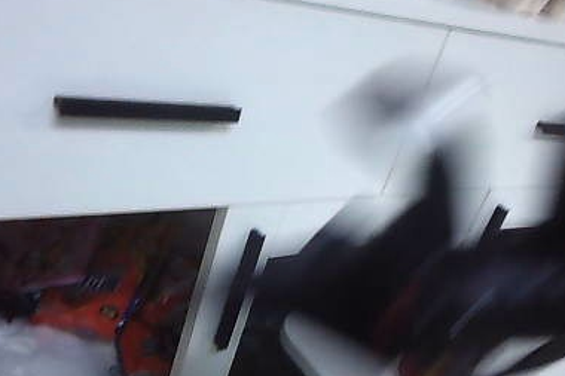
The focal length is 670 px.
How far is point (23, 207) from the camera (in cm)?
51.0
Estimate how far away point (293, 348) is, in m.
0.68
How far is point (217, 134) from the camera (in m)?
0.57
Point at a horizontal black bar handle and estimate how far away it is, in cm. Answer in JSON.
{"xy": [72, 106], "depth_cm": 47.2}
